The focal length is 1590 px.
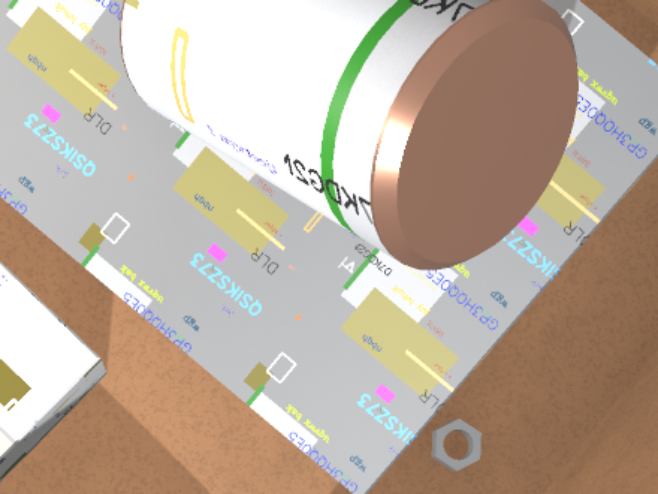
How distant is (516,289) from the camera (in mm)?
491

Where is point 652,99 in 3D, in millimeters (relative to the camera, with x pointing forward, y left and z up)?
(480, -97, 44)

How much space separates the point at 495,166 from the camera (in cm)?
40.3

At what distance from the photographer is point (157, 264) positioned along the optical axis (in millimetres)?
504

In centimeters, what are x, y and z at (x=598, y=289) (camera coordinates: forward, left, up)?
(58.5, -9.9, -1.6)

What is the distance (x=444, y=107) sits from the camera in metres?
0.38

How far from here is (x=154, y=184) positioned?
50.1 centimetres

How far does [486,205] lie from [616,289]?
0.627 feet

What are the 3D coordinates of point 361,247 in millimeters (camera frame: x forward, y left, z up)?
(496, -10, 0)

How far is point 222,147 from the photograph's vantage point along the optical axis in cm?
43.2

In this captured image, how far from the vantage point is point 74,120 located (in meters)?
0.50

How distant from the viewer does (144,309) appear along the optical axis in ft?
1.66

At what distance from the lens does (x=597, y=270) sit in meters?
0.59
